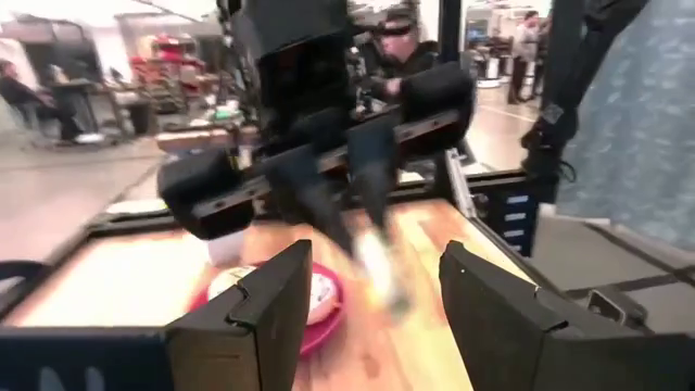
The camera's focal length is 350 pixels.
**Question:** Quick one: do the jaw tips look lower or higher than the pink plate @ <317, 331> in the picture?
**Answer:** higher

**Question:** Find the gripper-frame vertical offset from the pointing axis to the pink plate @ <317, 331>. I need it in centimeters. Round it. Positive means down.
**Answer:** 23

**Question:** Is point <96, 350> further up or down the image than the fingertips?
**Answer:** down

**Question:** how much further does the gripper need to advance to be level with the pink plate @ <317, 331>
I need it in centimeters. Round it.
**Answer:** 24

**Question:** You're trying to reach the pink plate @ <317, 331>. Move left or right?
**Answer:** left

